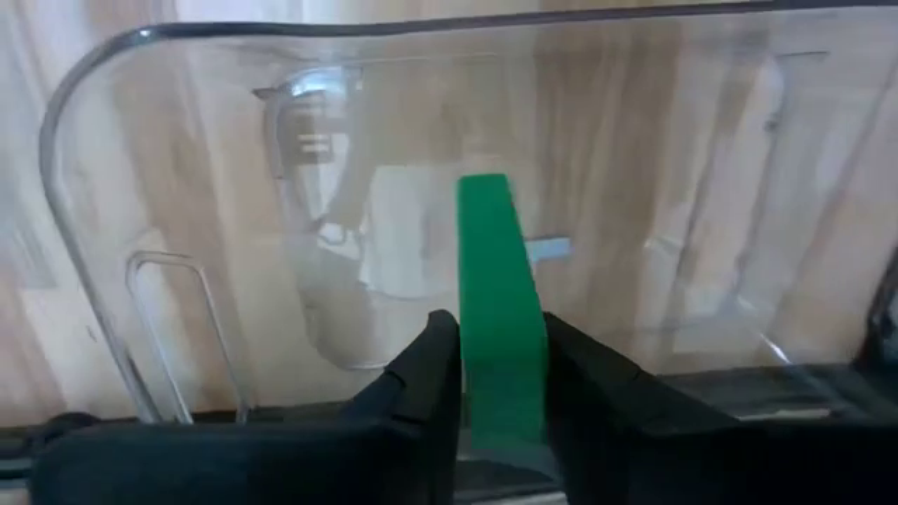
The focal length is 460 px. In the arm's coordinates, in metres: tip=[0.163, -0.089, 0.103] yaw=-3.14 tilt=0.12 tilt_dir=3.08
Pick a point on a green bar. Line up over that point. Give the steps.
Green bar: at (500, 303)
Spot straight below the gripper: (495, 336)
Error right in the picture ≈ -0.002 m
Error up in the picture ≈ 0.014 m
Picture right, in the arm's axes = (cos(yaw), sin(yaw)) = (cos(-3.14), sin(-3.14)) = (-1.000, -0.002)
Picture up, in the arm's axes = (-sin(yaw), cos(yaw)) = (0.002, -1.000)
Move = error right × picture right + error up × picture up = -0.002 × (-1.000, -0.002) + 0.014 × (0.002, -1.000) = (0.002, -0.014) m
New position = tip + move = (0.163, -0.089) + (0.002, -0.014) = (0.165, -0.103) m
Distance to move = √(0.002² + (-0.014)²) = 0.014 m
Lined up before the move (within 0.02 m)? 0.014 < 0.02, so yes
